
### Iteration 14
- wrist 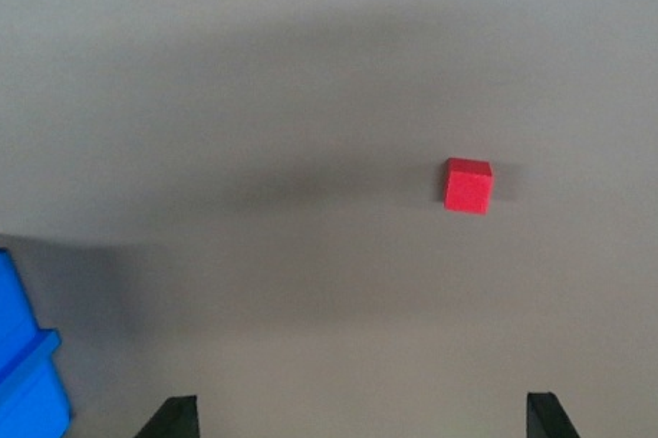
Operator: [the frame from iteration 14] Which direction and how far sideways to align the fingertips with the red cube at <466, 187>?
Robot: 2.7 inches right.

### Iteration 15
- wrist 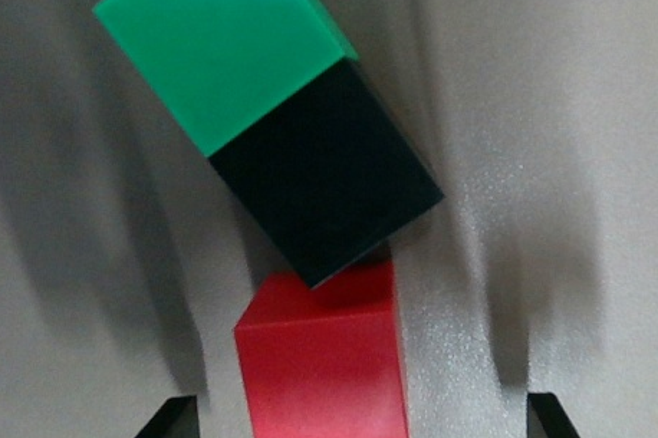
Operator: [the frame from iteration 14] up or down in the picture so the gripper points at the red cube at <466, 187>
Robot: Up.
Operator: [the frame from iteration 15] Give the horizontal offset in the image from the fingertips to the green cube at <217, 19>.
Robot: 0.9 inches left.
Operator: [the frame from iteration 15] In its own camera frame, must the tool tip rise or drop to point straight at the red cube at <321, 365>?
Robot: Up.
